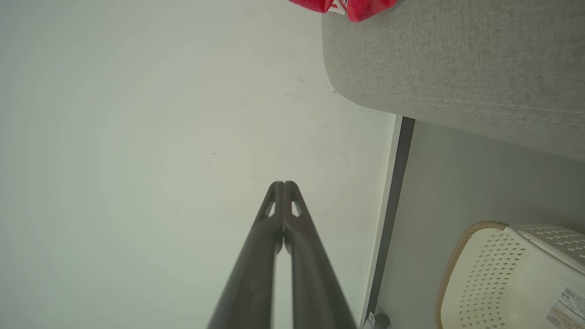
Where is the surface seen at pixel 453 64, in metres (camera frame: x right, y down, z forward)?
(0.111, -0.081, 0.150)

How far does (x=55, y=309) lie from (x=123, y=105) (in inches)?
31.88

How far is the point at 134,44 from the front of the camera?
1.594 feet

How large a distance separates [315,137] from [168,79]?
0.392 metres

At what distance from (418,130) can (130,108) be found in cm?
77.6

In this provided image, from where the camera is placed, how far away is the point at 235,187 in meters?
0.661

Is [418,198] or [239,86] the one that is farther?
[418,198]

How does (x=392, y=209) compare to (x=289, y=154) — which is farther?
(x=392, y=209)

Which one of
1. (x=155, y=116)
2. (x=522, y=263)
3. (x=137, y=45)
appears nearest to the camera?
(x=522, y=263)

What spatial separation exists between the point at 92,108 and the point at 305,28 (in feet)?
1.797

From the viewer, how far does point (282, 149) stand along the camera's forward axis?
631 mm

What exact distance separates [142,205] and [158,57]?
40.4 centimetres

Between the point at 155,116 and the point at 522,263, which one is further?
the point at 155,116

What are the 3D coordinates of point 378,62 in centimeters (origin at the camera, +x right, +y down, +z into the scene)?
(9.2, -12.8, 23.6)

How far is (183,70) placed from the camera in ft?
1.711

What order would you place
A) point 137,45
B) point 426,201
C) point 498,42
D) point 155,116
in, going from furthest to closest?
1. point 426,201
2. point 155,116
3. point 137,45
4. point 498,42

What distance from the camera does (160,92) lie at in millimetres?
534

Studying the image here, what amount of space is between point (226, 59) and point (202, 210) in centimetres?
42.2

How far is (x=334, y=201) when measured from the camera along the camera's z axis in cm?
72.2

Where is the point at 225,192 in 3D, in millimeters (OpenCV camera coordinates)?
(-198, 29, 663)

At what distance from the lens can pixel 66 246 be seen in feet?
2.165

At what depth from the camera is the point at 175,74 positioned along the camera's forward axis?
522mm

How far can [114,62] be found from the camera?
1.621 ft
